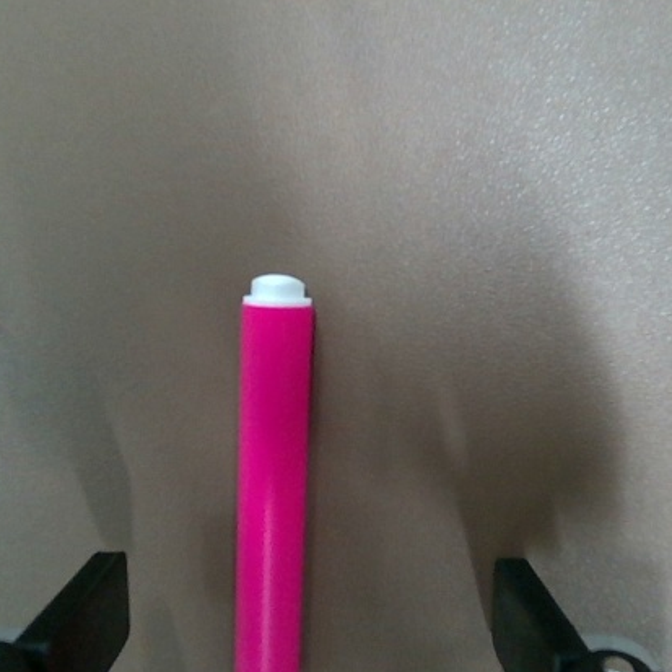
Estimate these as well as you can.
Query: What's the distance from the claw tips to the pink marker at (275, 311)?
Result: 8 centimeters
